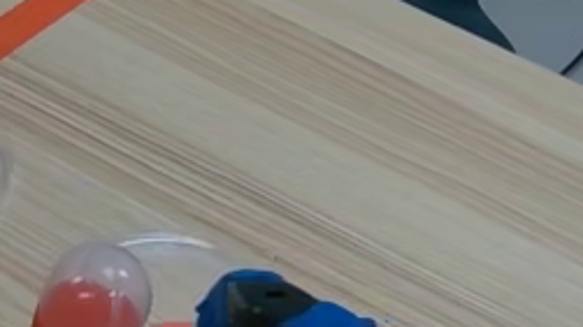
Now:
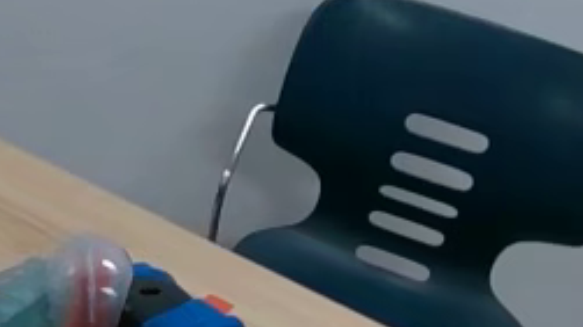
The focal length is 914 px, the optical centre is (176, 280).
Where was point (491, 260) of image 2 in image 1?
out of view
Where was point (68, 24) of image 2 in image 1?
out of view
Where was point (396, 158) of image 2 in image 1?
out of view
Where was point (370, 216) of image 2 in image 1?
out of view
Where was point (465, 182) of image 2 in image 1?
out of view
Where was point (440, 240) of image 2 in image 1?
out of view
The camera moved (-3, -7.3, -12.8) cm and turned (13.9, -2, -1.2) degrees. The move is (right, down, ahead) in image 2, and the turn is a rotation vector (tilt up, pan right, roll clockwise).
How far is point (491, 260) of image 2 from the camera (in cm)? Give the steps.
Match in image 1: out of view, so can't triangulate
Depth by eye ≈ 126.7 cm
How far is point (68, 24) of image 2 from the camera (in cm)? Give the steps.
Match in image 1: out of view, so can't triangulate
Depth by eye ≈ 124.3 cm
